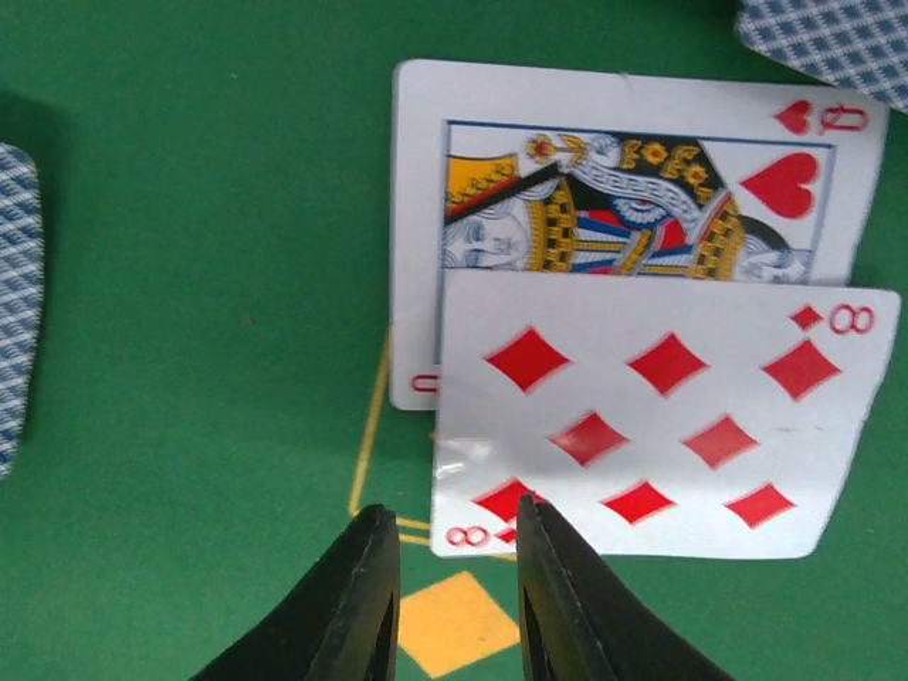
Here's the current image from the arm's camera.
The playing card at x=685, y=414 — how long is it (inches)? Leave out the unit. 3.4
